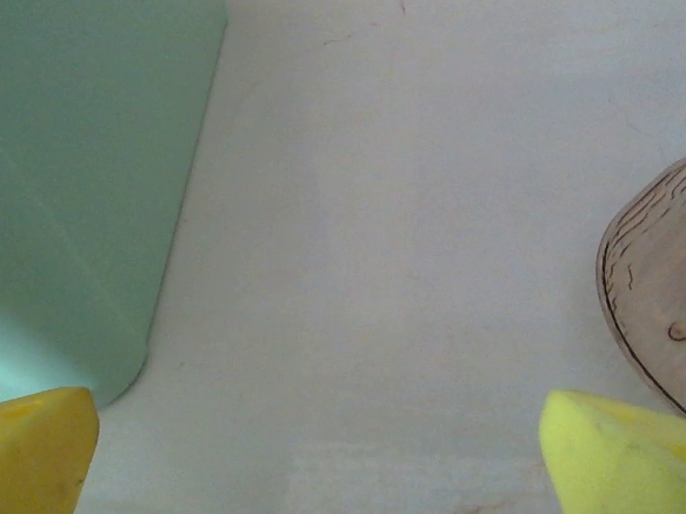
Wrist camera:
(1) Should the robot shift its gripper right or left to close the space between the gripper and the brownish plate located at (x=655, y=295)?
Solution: right
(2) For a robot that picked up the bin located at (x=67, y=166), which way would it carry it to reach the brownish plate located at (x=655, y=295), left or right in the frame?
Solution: right
